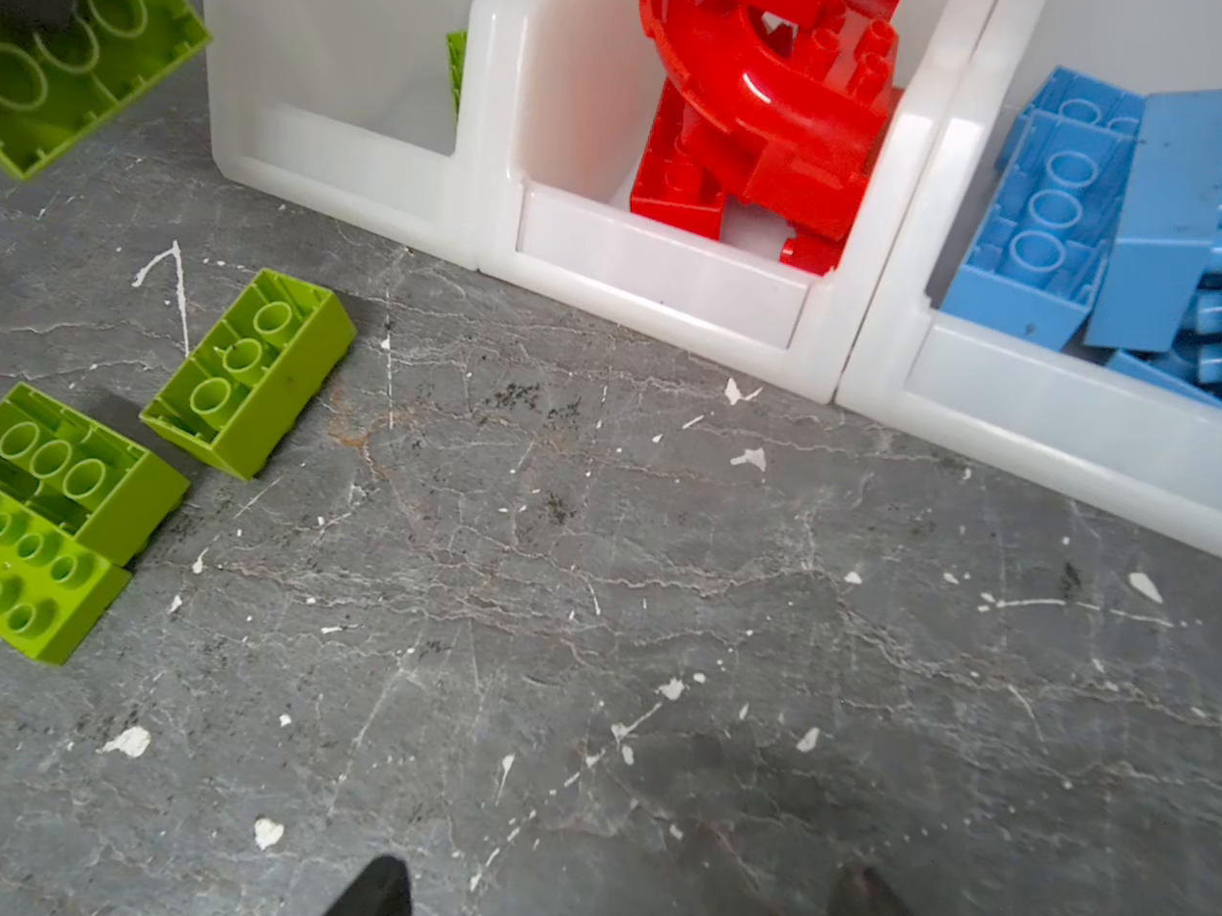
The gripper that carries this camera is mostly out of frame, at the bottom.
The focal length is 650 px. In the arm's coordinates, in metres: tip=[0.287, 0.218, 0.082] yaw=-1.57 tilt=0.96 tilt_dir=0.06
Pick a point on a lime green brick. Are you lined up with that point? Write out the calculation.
Lime green brick: pixel (92, 480)
Spot straight below the gripper: (643, 885)
Gap right in the image: about -0.171 m
Gap up in the image: about 0.107 m
Image right, in the arm's axes = (cos(yaw), sin(yaw)) = (cos(-1.57), sin(-1.57)) = (0.001, -1.000)
Image up, in the arm's axes = (-sin(yaw), cos(yaw)) = (1.000, 0.001)
Move = gap right * image right + gap up * image up = -0.171 * (0.001, -1.000) + 0.107 * (1.000, 0.001) = (0.107, 0.171) m
Target = tip + move = (0.287, 0.218) + (0.107, 0.171) = (0.394, 0.389) m
Length of the move = sqrt(0.107^2 + 0.171^2) = 0.202 m
Lined up (within 0.02 m)? 0.202 >= 0.02, so no
